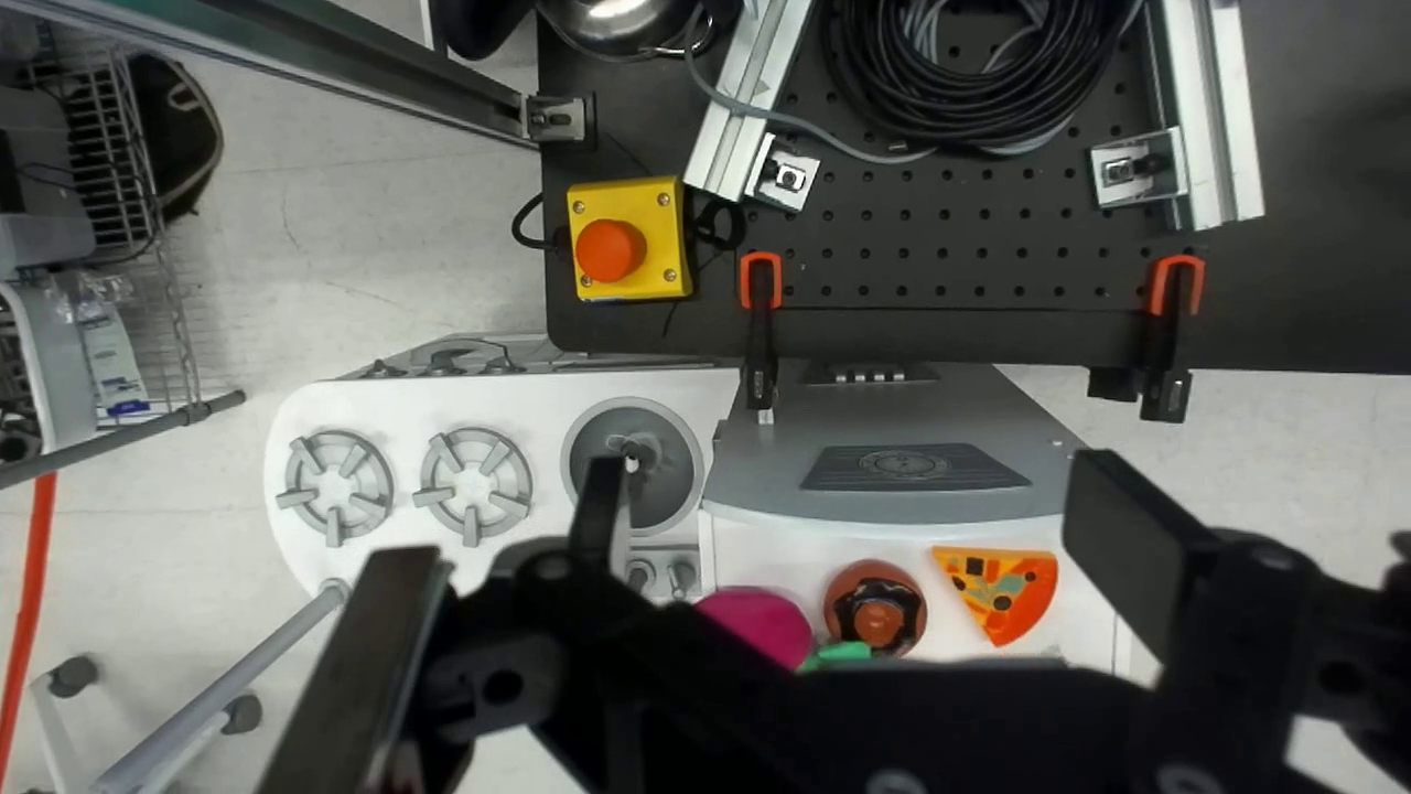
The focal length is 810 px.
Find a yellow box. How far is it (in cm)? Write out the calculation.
Position in the image: (667, 225)
Edges: (623, 179), (634, 300)
Size in the image = √((634 - 623)² + (300 - 179)²) = 121 px
Actual size ≈ 7.7 cm
Distance from the camera = focal length × actual size / size in the image = 810 × 7.7 / 121 = 51.5 cm
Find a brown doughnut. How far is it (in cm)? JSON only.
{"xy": [876, 610], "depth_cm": 47.8}
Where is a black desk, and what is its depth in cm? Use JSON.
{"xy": [948, 333], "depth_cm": 56.4}
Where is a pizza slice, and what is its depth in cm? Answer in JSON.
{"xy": [998, 590], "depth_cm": 47.5}
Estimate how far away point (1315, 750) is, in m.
1.373
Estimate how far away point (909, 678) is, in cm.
9.5
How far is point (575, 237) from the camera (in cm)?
52.9
